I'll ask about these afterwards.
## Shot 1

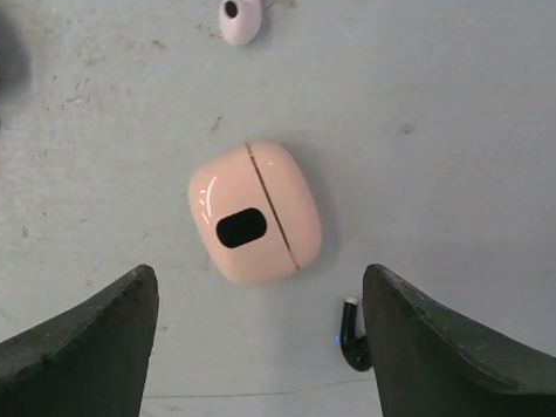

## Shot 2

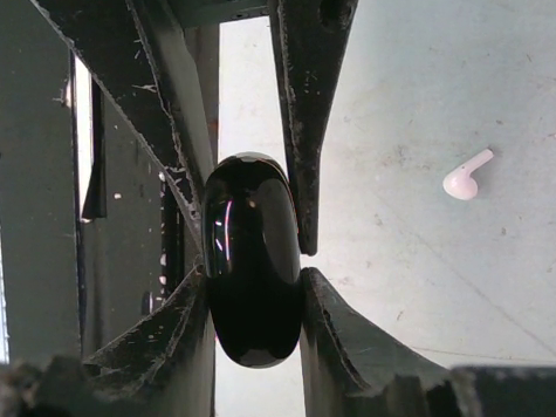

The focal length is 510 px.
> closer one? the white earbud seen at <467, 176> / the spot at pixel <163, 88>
The spot at pixel <163, 88>.
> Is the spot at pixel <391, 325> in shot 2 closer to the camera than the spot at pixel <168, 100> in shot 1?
No.
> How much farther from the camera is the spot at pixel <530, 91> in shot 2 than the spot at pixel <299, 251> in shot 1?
8.2 centimetres.
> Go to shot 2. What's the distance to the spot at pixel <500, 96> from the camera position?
About 27.6 centimetres.
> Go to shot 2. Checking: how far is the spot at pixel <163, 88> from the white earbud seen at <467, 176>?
About 20.6 centimetres.
